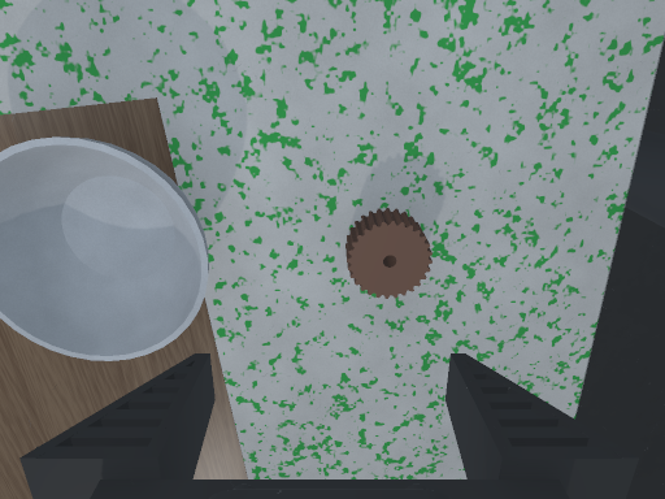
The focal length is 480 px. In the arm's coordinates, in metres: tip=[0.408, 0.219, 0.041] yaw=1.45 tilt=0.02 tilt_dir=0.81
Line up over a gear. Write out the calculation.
Gear: pixel (382, 242)
Where the gripper would land: (327, 230)
Gap right in the image ≈ 0.027 m
Gap up in the image ≈ 0.002 m
Image right, in the arm's axes = (cos(yaw), sin(yaw)) = (cos(1.45), sin(1.45)) = (0.121, 0.993)
Image up, in the arm's axes = (-sin(yaw), cos(yaw)) = (-0.993, 0.121)
Move = gap right × image right + gap up × image up = 0.027 × (0.121, 0.993) + 0.002 × (-0.993, 0.121) = (0.001, 0.027) m
Target = tip + move = (0.408, 0.219) + (0.001, 0.027) = (0.409, 0.246) m
Distance to move = √(0.001² + 0.027²) = 0.027 m
Lined up already (within 0.02 m)? 0.027 ≥ 0.02, so no
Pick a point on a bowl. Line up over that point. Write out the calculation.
Bowl: pixel (96, 250)
Where the gripper would land: (327, 230)
Gap right in the image ≈ -0.123 m
Gap up in the image ≈ -0.009 m
Image right, in the arm's axes = (cos(yaw), sin(yaw)) = (cos(1.45), sin(1.45)) = (0.121, 0.993)
Image up, in the arm's axes = (-sin(yaw), cos(yaw)) = (-0.993, 0.121)
Move = gap right × image right + gap up × image up = -0.123 × (0.121, 0.993) + (-0.009) × (-0.993, 0.121) = (-0.006, -0.123) m
Target = tip + move = (0.408, 0.219) + (-0.006, -0.123) = (0.402, 0.096) m
Distance to move = √((-0.006)² + (-0.123)²) = 0.123 m
Lined up already (within 0.02 m)? 0.123 ≥ 0.02, so no
